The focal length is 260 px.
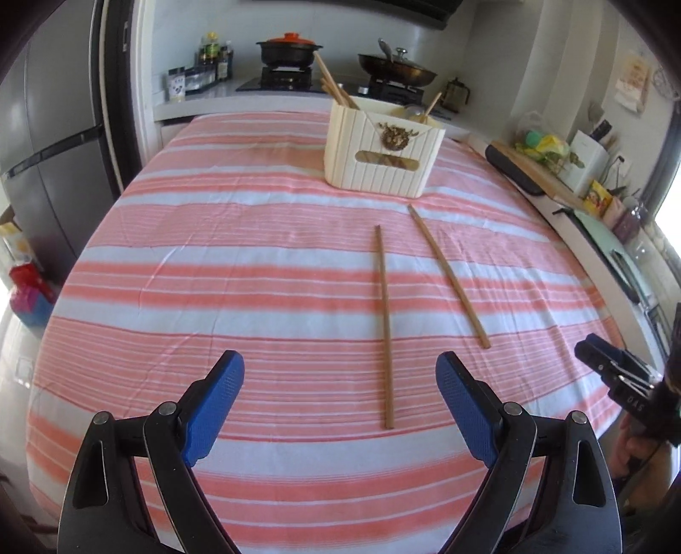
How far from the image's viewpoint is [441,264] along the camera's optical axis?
12.02 inches

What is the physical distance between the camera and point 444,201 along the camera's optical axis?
1.350 ft

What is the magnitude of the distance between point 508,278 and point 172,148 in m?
0.655

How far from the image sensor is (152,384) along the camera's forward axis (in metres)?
0.157

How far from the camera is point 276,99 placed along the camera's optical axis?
59.4 cm

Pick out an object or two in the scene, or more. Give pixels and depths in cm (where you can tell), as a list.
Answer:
- lidded pan (396, 68): 69.1 cm
- grey fridge (50, 149)
- cream ribbed utensil holder (383, 158): 34.3 cm
- spoon (430, 109)
- pink-and-white striped tablecloth (212, 256): 25.3 cm
- black pot (289, 49)

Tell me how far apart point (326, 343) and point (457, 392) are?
139 mm

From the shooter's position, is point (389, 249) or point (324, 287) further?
point (389, 249)

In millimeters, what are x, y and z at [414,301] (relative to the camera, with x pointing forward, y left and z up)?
(257, -77, -19)

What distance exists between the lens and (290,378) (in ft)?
0.617

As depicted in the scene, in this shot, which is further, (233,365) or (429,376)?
(429,376)

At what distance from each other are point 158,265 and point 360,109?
392 millimetres

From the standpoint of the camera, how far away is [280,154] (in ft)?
1.387

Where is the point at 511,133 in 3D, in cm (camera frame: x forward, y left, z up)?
(78.4, -72.0, 61.8)

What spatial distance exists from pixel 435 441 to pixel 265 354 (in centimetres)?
15.1

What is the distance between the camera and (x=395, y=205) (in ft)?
1.214

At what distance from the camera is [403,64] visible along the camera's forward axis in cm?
66.9
